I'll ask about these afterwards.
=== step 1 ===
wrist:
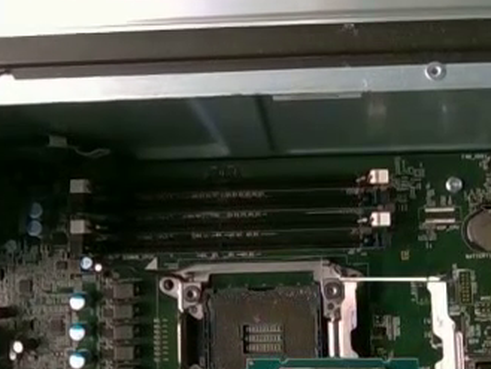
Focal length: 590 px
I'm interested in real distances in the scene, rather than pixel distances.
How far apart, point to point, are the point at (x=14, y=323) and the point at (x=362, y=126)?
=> 20.3 cm
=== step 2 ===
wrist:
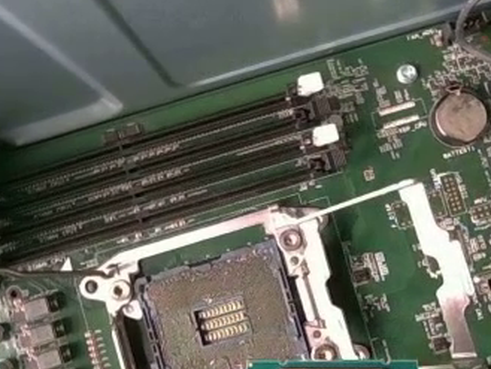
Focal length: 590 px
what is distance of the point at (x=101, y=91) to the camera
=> 21.9 cm
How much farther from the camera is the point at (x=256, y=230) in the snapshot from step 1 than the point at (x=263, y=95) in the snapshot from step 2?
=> 6.0 cm
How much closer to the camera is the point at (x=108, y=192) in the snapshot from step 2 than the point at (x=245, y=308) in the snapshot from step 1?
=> 5.0 cm
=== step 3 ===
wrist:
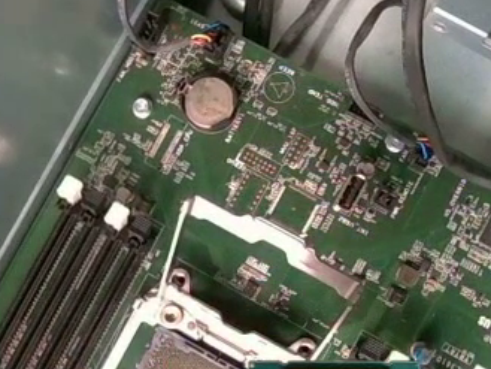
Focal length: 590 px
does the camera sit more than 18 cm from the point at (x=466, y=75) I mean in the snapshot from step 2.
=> yes
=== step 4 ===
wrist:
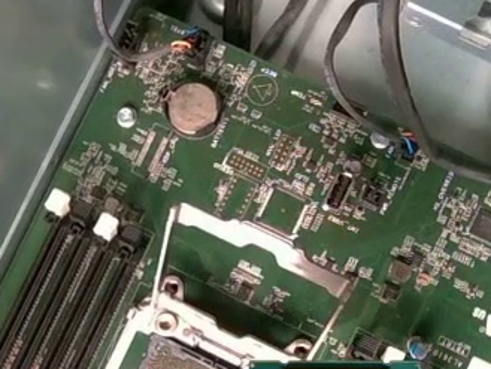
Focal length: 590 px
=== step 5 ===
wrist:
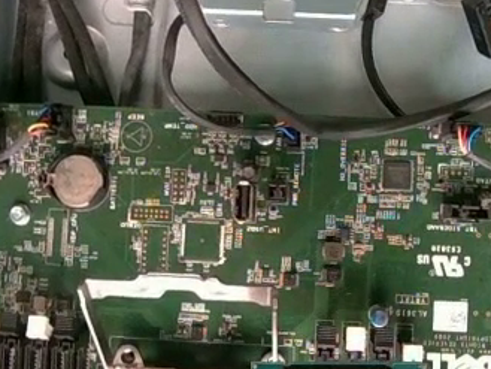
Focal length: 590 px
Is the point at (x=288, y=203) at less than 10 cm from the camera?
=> no
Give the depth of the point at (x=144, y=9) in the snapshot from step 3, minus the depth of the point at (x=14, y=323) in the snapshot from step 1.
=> -7.2 cm
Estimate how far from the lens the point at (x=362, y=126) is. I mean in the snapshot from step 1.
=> 24.3 cm
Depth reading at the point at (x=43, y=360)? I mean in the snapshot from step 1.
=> 30.6 cm
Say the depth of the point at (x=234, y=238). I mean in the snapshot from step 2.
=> 23.6 cm
